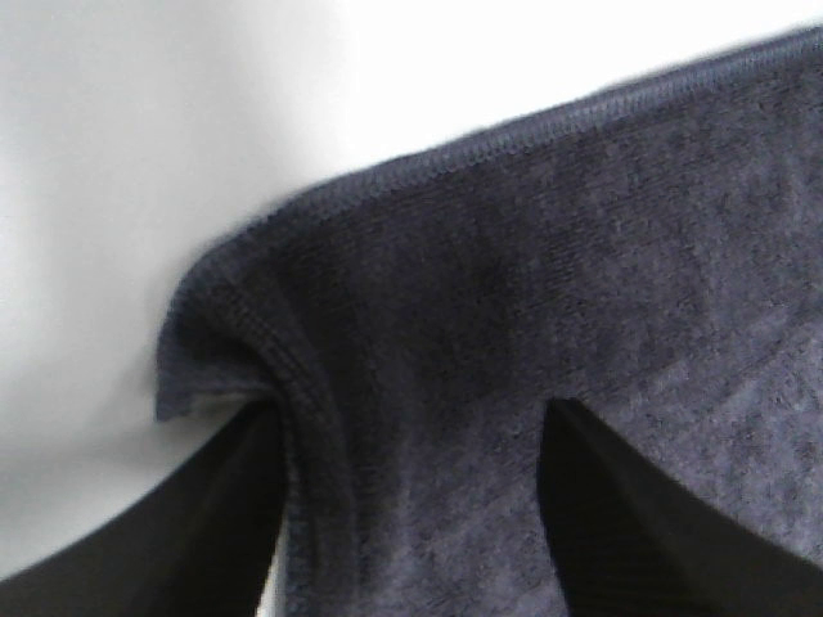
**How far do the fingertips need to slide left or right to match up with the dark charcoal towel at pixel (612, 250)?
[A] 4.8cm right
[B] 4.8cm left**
A

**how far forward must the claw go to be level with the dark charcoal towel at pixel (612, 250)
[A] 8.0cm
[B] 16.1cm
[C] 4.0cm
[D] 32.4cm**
C

